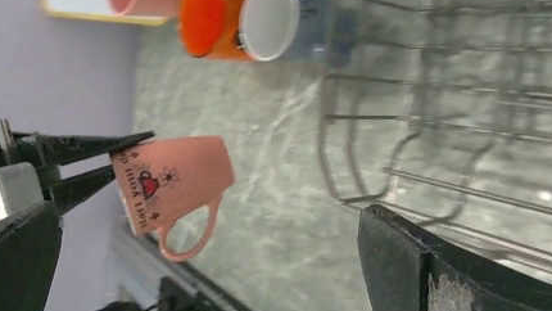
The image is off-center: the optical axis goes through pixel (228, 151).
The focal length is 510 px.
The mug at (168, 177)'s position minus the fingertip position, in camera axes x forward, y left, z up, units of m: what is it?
(0.226, 0.041, -0.003)

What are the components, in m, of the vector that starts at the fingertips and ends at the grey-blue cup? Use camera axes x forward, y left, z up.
(0.270, -0.051, 0.128)

